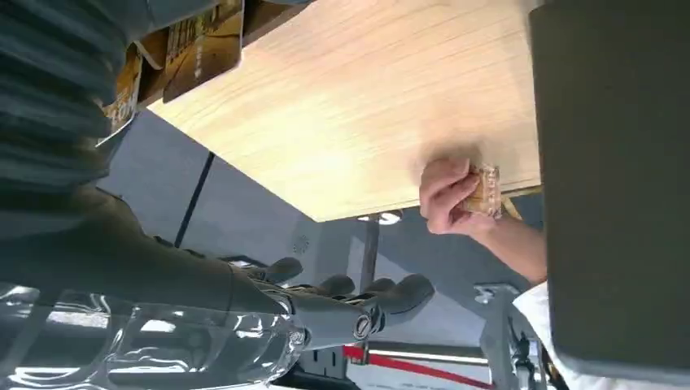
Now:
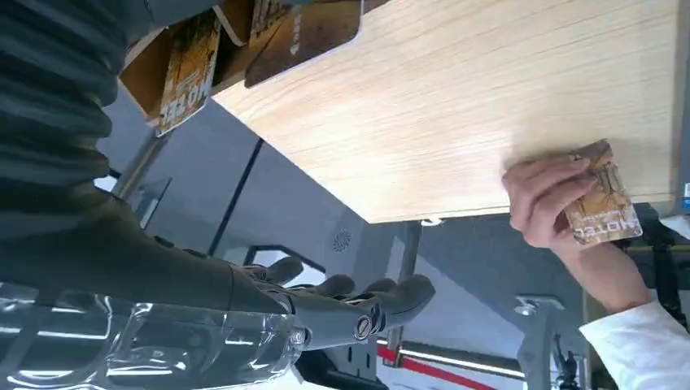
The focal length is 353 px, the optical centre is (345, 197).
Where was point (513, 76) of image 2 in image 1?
[416, 82]
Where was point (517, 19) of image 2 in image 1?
[409, 34]
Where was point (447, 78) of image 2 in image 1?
[363, 85]
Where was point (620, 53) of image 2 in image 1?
[494, 60]
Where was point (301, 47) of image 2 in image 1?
[202, 71]
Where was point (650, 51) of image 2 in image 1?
[515, 59]
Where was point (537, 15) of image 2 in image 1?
[425, 31]
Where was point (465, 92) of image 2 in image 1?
[380, 96]
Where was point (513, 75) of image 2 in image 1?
[416, 80]
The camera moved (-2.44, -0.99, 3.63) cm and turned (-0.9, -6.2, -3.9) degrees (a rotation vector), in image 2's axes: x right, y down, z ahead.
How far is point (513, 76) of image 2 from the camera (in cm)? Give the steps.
Same point in image 1: (416, 82)
Lens distortion: small
Corrected for the turn = (416, 82) rotated by (0.9, 6.2, 3.9) degrees = (465, 79)
Disparity in x = 465 - 513 = -48 px
Pixels from centre = 465 - 345 = 120 px
Depth = (focal length * move right - pixels from centre * move ahead) / disparity = (353 * (-2.44) - 120 * 3.63) / (-48) = (-861.32 - 435.6) / (-48) = -1296.92 / (-48) = 27.0 cm
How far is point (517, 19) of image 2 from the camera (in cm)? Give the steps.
Same point in image 1: (409, 34)
Lens distortion: small
Corrected for the turn = (409, 34) rotated by (0.9, 6.2, 3.9) degrees = (462, 29)
Disparity in x = 462 - 517 = -55 px
Pixels from centre = 462 - 345 = 117 px
Depth = (focal length * move right - pixels from centre * move ahead) / disparity = (353 * (-2.44) - 117 * 3.63) / (-55) = (-861.32 - 424.71) / (-55) = -1286.03 / (-55) = 23.4 cm
